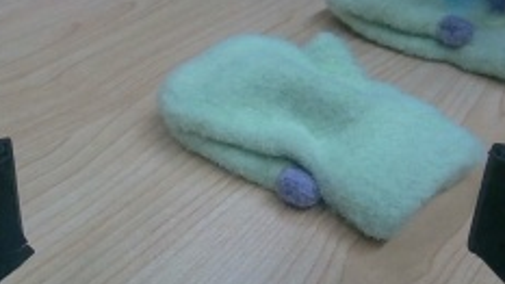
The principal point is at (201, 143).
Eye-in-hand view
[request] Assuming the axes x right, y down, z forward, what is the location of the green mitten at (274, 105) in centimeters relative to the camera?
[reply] [2.7, -1.5, 17.9]
